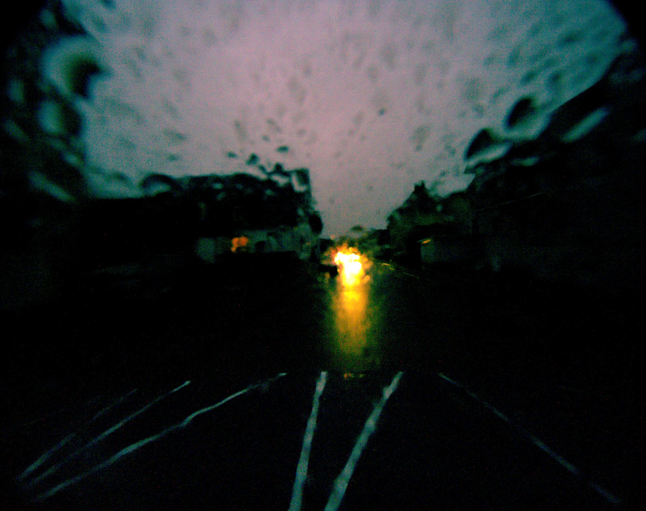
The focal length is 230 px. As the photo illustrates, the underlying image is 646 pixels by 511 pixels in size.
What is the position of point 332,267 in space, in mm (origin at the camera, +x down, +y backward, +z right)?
(779, -18950, 726)

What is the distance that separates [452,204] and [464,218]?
1874cm

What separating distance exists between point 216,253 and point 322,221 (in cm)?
3197

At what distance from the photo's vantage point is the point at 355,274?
1905 centimetres

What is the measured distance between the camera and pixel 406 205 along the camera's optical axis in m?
34.8

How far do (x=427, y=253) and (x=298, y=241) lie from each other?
1021 centimetres

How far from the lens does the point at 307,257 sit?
2447cm

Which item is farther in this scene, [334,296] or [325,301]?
[334,296]

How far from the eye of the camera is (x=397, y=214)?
3546cm

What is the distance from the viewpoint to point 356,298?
28.7 feet

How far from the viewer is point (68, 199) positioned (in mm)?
5400

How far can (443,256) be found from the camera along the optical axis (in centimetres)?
1518

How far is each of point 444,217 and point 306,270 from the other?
2369cm

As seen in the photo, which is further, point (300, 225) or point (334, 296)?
point (300, 225)

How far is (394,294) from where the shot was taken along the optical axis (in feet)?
31.3

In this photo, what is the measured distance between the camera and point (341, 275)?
18.2 meters

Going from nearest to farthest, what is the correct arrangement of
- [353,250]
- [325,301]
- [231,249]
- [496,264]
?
[325,301] → [496,264] → [231,249] → [353,250]

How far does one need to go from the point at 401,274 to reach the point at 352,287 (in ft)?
26.7

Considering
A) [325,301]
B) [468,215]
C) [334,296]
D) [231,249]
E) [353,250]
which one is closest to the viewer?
[325,301]

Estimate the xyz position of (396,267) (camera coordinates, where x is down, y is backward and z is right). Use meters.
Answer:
(1.00, -24.99, 7.96)

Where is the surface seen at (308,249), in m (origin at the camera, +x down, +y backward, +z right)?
(-0.94, -25.48, -1.78)

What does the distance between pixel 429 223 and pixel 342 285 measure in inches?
1064

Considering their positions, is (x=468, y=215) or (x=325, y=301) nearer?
(x=325, y=301)
